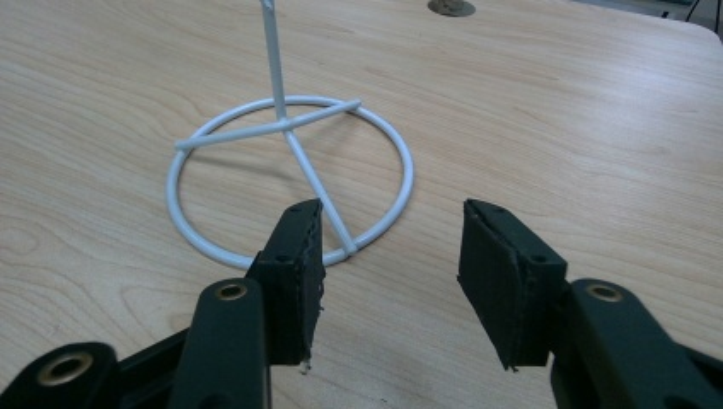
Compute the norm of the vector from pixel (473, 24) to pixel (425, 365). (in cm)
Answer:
About 32.2 centimetres, straight-line.
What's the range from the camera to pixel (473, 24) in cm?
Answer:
About 35.0 centimetres.
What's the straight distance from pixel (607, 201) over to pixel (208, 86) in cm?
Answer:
Close to 26.8 centimetres.
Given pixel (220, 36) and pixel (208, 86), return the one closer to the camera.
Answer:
The nearer one is pixel (208, 86).
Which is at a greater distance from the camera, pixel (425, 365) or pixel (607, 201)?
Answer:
Pixel (607, 201), it's more distant.
